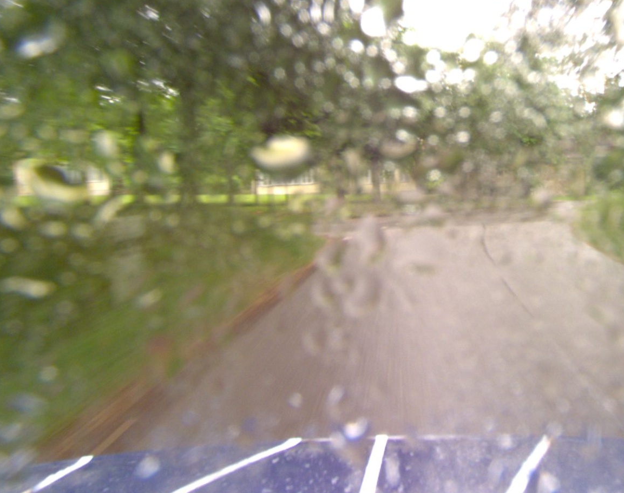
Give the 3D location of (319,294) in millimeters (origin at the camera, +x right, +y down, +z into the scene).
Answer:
(190, 727, 7838)

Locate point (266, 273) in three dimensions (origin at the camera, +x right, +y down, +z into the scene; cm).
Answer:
(-74, 46, 931)

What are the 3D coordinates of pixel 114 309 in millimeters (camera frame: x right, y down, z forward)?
(-2336, 730, 6603)

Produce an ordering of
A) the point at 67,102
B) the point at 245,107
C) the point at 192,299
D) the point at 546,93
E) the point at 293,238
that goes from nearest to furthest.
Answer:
1. the point at 192,299
2. the point at 293,238
3. the point at 245,107
4. the point at 67,102
5. the point at 546,93

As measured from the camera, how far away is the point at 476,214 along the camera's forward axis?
111 ft

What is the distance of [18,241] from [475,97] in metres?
36.2

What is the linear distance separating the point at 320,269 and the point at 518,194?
4837 centimetres

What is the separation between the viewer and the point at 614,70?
1885cm

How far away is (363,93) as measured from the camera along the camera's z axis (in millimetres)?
30366

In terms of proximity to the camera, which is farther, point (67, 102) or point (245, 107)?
point (67, 102)

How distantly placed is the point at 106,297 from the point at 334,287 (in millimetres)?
3322

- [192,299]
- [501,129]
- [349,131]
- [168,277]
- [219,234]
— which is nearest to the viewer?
[192,299]

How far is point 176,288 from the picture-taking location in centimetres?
776

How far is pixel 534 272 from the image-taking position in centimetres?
958

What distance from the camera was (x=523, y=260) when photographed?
11.3 metres

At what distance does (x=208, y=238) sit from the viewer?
10.7 m

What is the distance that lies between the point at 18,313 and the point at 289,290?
11.6 ft

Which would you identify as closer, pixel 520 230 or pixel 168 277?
pixel 168 277

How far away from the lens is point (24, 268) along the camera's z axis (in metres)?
7.18

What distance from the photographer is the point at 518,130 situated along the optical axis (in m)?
40.4

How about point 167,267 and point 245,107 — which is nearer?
point 167,267

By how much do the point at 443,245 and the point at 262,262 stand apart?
23.7ft

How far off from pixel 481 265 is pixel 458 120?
28440 mm
